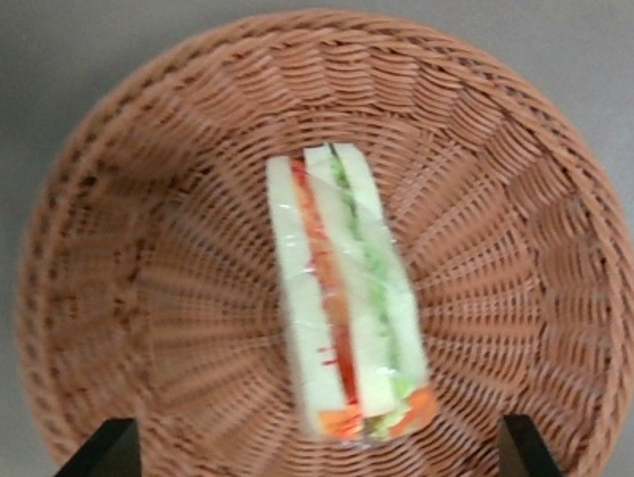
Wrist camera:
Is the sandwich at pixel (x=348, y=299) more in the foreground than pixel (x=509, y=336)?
Yes.
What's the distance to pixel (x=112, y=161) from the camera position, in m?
Around 0.300 metres.
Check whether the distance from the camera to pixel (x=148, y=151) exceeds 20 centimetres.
Yes.
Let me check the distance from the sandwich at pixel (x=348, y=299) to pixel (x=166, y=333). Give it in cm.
Around 14.0 centimetres.
